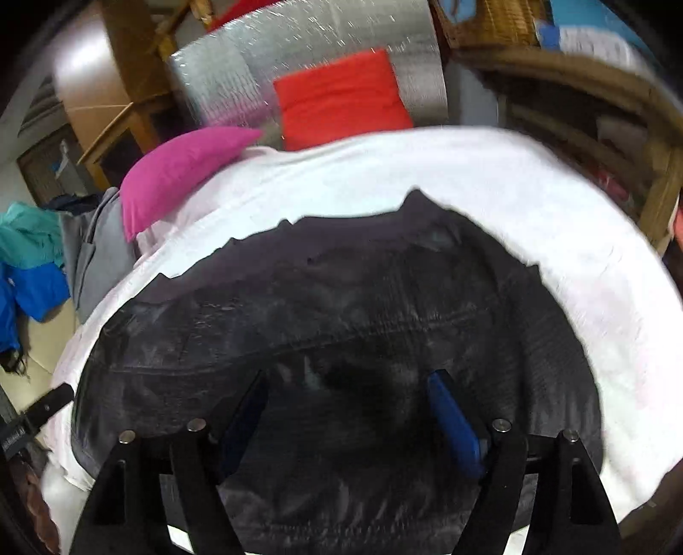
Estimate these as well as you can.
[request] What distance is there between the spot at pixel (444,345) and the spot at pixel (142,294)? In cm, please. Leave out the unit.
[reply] 40.9
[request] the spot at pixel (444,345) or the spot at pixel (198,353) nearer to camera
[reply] spot at pixel (444,345)
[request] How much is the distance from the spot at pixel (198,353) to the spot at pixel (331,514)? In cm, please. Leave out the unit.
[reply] 14.2
